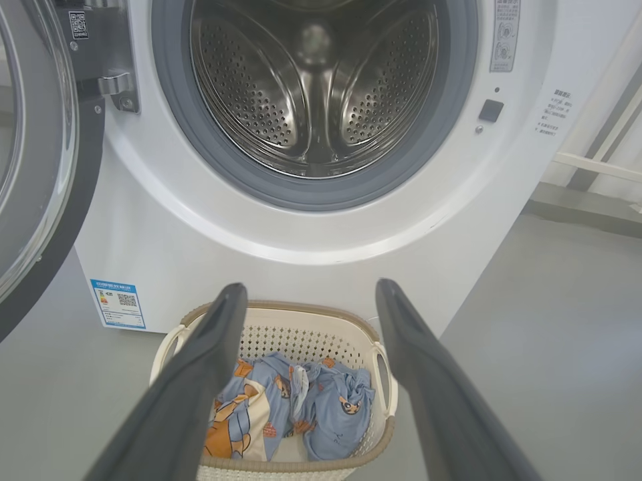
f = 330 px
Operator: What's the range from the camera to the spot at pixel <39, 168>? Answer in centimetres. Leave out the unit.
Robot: 24.8
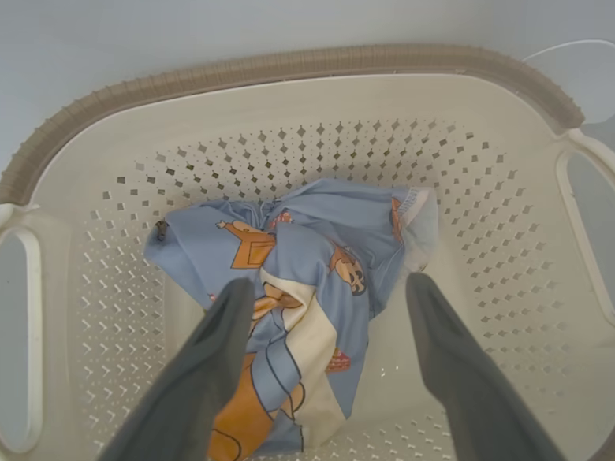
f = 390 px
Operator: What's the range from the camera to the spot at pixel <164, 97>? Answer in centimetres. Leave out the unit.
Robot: 20.7
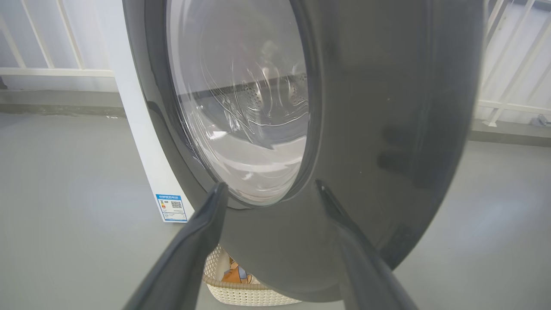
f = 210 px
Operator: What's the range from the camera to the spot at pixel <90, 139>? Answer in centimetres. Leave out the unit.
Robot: 98.7
